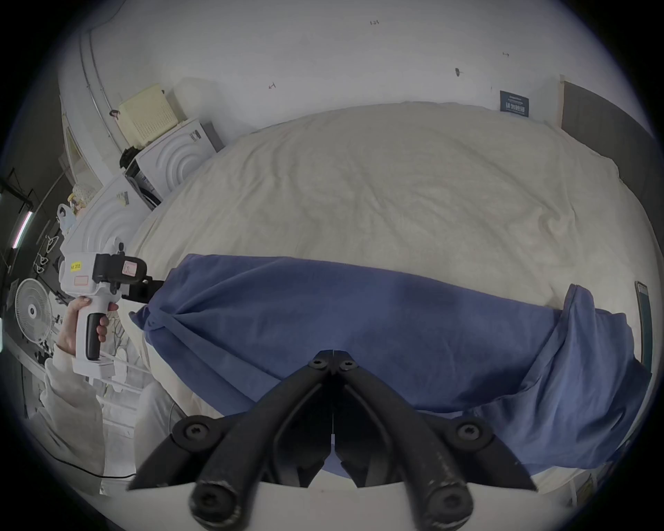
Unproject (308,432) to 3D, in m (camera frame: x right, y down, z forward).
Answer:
(-0.010, 0.070, 0.062)

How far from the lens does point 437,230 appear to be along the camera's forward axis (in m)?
0.192

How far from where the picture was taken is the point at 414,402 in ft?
0.350

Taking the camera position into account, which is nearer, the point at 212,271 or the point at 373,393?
the point at 373,393

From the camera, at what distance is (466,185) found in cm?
21.7

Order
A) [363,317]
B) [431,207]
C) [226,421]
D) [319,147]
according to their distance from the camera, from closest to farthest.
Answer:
[226,421]
[363,317]
[431,207]
[319,147]

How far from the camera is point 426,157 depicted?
0.279m

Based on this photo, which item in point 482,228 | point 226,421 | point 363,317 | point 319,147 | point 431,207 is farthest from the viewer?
point 319,147

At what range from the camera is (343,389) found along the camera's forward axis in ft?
0.242

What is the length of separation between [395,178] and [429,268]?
0.158 meters

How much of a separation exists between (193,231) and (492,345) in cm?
50.9

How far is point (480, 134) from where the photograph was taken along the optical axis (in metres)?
0.302

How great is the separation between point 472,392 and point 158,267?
0.555 m

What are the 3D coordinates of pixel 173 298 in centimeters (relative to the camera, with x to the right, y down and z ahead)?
(-24.1, 5.0, 23.4)

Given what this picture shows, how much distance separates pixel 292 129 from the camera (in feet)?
2.184

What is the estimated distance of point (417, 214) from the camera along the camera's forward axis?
21.1 centimetres

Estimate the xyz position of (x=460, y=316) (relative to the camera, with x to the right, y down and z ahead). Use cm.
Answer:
(10.1, 4.0, 13.0)

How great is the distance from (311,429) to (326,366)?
31 mm

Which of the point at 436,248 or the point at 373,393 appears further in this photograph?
the point at 436,248

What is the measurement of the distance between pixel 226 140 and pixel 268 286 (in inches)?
63.01

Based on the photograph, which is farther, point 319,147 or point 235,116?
point 235,116

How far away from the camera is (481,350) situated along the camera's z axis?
10.7 cm

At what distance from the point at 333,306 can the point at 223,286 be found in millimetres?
125
